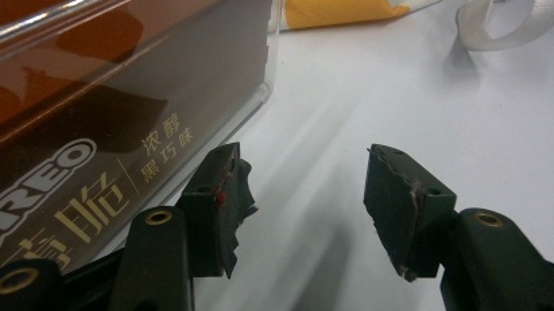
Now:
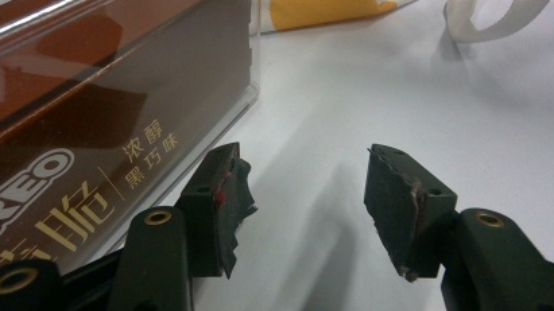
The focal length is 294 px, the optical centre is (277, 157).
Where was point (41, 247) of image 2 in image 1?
[58, 237]
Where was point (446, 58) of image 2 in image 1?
[457, 65]
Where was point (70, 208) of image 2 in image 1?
[88, 199]
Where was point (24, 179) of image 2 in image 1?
[48, 168]
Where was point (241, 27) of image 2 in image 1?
[260, 25]
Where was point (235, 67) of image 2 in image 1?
[251, 65]
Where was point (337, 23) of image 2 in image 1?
[350, 25]
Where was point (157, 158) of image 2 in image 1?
[172, 152]
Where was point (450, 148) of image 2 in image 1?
[460, 155]
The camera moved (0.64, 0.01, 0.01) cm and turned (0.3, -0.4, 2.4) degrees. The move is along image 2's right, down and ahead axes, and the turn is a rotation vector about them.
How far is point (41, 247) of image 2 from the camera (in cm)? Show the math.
In image 1: (58, 237)
Lens distortion: small
Without the rotation = (58, 237) rotated by (-0.3, 0.4, -2.4) degrees = (64, 247)
Shift in x = 64 - 41 = 23 px
Pixels from centre = 64 - 277 = -213 px
Depth = (focal length * move right - pixels from centre * move ahead) / shift = (294 * 0.64 - (-213) * 0.01) / 23 = (188.16 - (-2.13)) / 23 = 190.29 / 23 = 8.3 cm
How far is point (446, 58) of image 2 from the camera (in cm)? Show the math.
In image 1: (457, 65)
Lens distortion: small
Without the rotation = (457, 65) rotated by (-0.3, 0.4, -2.4) degrees = (456, 59)
Shift in x = 456 - 446 = 10 px
Pixels from centre = 456 - 277 = 179 px
Depth = (focal length * move right - pixels from centre * move ahead) / shift = (294 * 0.64 - 179 * 0.01) / 10 = (188.16 - 1.79) / 10 = 186.37 / 10 = 18.6 cm
